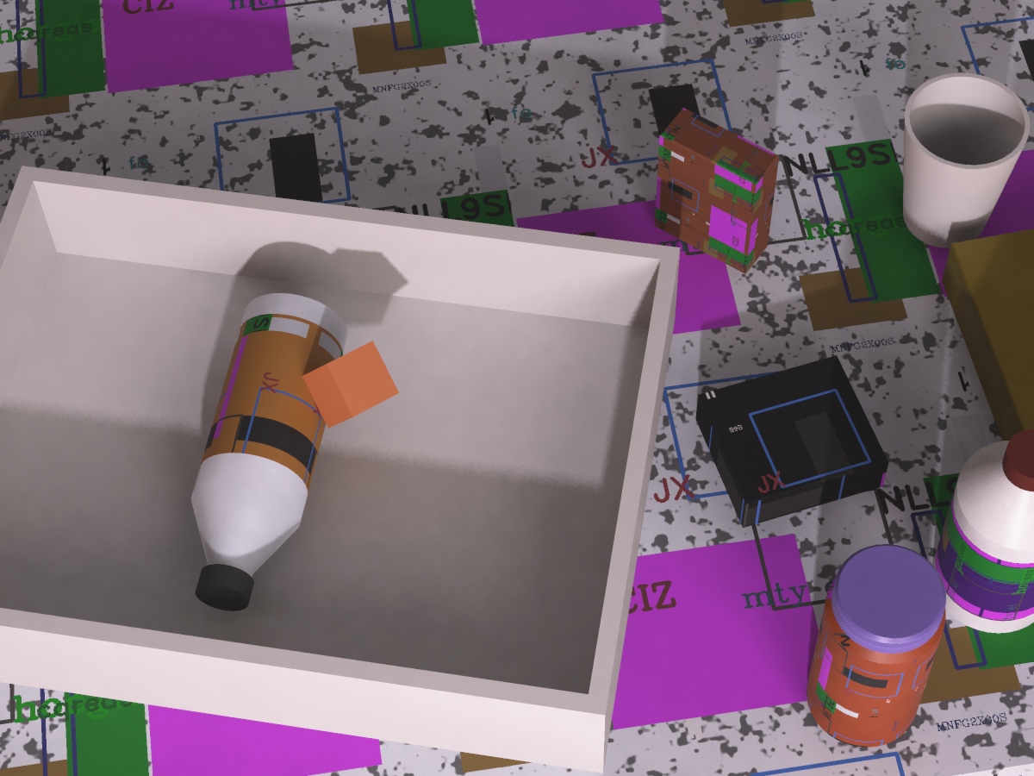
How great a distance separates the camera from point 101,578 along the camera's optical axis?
1.24 metres

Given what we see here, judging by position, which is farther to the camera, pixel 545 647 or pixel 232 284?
pixel 232 284

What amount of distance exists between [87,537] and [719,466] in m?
0.37

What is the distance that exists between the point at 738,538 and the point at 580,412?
12.3 cm

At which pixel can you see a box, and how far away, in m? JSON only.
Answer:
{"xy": [790, 441], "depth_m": 1.247}

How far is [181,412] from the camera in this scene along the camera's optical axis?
1296 millimetres

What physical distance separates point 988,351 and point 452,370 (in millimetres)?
318

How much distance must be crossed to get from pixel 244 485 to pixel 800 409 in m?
0.32

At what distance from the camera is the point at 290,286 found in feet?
4.41

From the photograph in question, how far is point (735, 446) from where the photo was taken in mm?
1245

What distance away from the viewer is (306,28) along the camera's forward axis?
146.5 centimetres

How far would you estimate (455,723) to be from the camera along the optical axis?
1.15 metres

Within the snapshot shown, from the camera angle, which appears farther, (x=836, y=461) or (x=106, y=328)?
(x=106, y=328)

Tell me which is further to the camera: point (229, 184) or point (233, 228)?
point (229, 184)

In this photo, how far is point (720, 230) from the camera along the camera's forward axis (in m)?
1.33

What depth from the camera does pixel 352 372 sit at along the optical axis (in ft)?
4.00

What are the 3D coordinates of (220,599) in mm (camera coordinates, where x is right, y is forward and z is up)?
(-164, 1194, -117)

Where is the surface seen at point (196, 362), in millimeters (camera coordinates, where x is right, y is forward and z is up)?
(-195, 1315, 15)

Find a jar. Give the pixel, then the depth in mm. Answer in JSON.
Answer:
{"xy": [876, 645], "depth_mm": 1072}
